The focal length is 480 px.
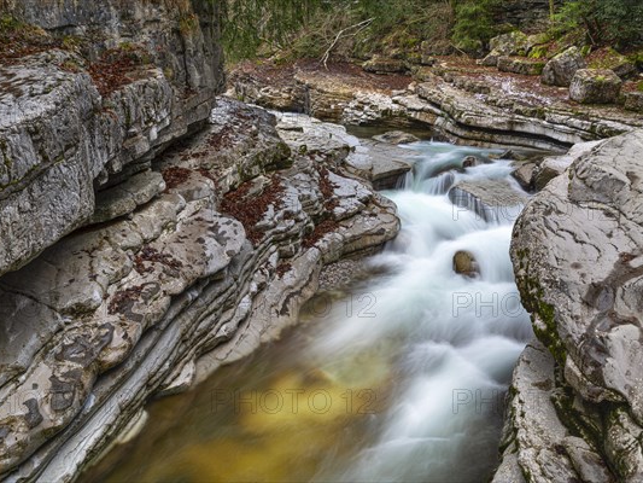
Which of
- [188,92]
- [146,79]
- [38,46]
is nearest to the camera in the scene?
[38,46]

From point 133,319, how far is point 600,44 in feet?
62.4

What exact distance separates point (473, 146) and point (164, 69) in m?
9.87

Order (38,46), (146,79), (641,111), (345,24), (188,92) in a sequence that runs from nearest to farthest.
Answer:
(38,46) → (146,79) → (188,92) → (641,111) → (345,24)

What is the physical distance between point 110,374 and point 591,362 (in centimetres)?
495

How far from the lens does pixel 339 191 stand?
32.5ft

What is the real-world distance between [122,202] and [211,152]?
8.77 ft

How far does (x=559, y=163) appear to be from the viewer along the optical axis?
1068 centimetres

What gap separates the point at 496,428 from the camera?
19.5 feet

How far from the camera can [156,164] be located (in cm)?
820

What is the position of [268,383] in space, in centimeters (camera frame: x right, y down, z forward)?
(-73, 195, 664)

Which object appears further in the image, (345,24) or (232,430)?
(345,24)

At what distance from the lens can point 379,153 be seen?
43.4 feet

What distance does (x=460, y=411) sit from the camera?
249 inches

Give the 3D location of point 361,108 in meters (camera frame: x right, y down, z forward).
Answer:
(1.50, -5.02, 18.10)

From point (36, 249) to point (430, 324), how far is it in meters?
5.72

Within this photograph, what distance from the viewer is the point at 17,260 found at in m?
4.34

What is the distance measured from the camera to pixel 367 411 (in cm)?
622

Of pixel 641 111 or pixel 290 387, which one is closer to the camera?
pixel 290 387

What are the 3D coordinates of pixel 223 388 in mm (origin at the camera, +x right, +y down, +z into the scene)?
(-1310, 1967, 6476)

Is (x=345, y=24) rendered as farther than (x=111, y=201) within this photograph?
Yes

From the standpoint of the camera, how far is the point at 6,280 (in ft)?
17.4

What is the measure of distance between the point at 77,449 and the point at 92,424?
282mm
